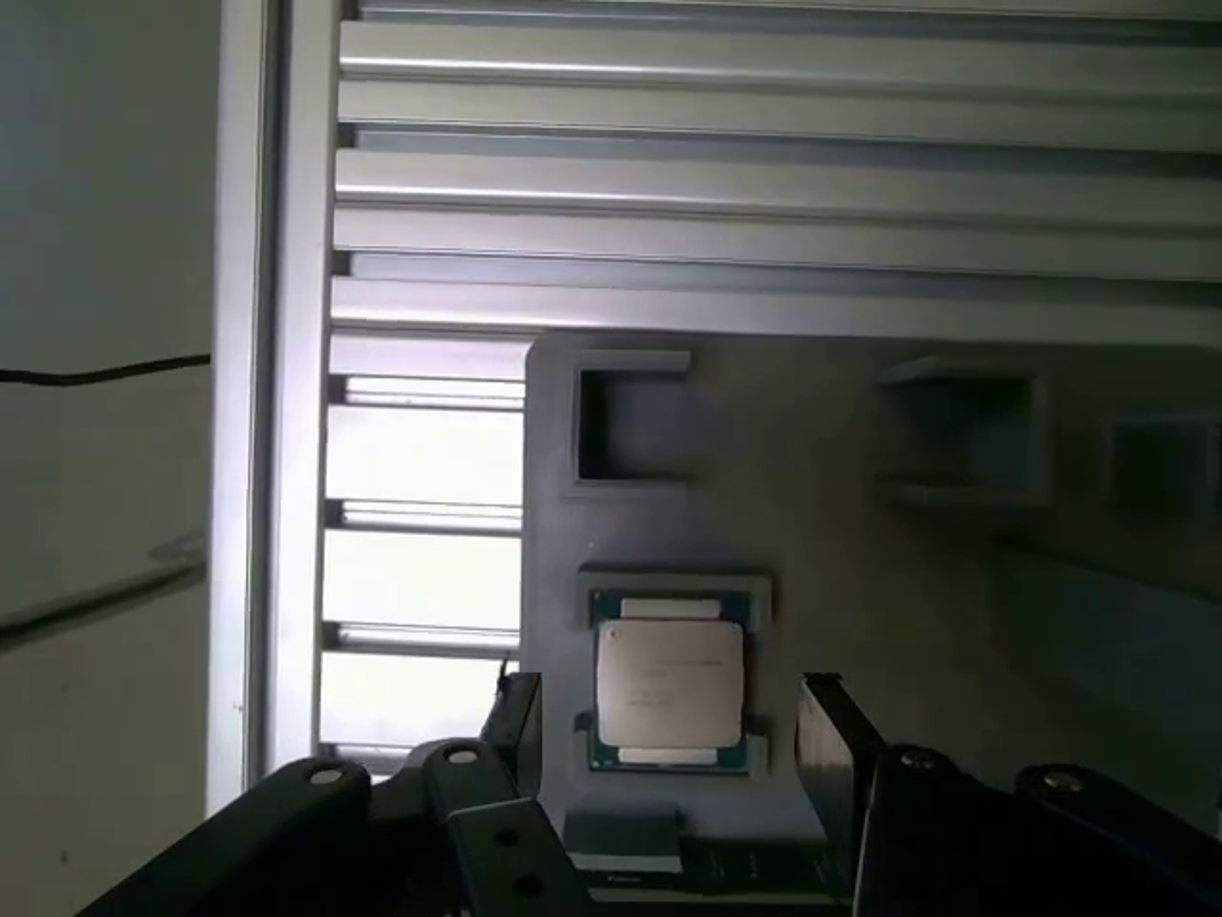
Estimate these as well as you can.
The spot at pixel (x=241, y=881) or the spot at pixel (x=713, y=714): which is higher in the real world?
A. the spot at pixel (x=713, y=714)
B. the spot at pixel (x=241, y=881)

B. the spot at pixel (x=241, y=881)

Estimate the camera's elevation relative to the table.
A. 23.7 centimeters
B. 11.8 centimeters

A. 23.7 centimeters

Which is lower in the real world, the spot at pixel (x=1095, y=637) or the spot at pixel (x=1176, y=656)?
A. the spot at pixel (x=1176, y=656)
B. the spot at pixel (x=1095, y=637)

B. the spot at pixel (x=1095, y=637)

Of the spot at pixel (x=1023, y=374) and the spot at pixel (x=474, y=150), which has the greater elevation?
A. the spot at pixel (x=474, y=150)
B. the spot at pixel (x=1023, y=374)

B. the spot at pixel (x=1023, y=374)

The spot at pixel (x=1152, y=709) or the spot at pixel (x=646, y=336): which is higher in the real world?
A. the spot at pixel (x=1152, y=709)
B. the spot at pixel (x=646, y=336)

A. the spot at pixel (x=1152, y=709)

